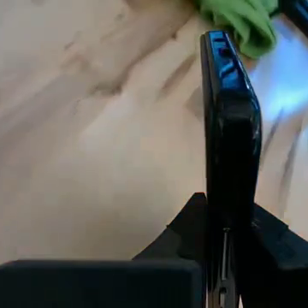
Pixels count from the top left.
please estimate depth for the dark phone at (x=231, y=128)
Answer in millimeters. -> 59 mm
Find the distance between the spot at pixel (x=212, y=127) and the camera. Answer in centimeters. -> 6.3 cm
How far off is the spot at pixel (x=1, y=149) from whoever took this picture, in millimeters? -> 172 mm
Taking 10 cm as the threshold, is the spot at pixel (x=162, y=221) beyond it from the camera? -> yes
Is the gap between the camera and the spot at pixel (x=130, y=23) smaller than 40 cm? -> yes
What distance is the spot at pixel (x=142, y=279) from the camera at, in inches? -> 1.4 in
